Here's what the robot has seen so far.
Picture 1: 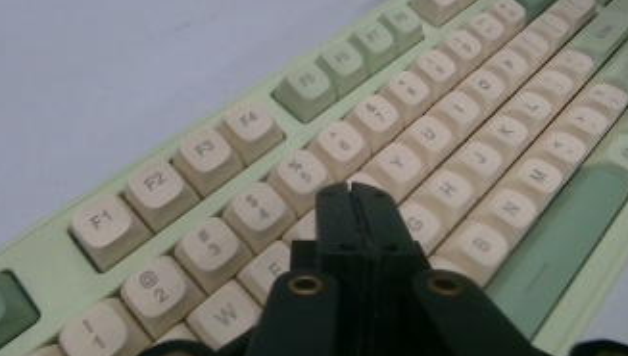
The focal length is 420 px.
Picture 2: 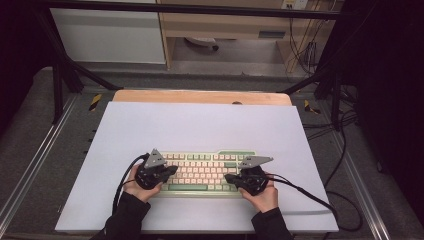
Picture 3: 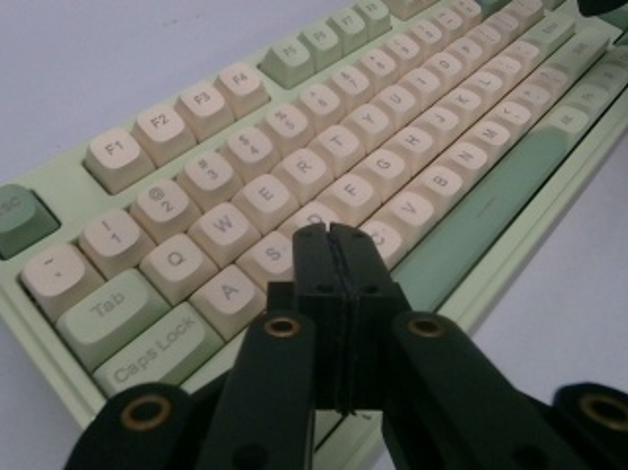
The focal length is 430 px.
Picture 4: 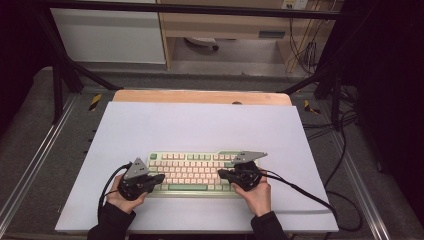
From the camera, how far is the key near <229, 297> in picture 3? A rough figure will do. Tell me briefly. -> 12cm, roughly.
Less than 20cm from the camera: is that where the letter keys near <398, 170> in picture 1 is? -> yes
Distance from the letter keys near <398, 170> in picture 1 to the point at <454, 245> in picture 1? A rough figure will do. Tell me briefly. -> Looks like 3cm.
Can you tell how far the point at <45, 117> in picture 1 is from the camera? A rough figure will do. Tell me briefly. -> 19cm.
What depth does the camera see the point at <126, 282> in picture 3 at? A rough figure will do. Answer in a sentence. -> It's about 12cm away.
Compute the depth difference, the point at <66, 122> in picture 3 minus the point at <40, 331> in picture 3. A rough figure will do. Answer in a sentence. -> It's 8cm deeper.
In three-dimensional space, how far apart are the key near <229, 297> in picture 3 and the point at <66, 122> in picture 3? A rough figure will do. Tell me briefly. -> 14cm
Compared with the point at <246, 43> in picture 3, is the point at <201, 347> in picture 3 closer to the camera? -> yes
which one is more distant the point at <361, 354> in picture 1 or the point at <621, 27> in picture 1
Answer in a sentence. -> The point at <621, 27> in picture 1 sits farther back.
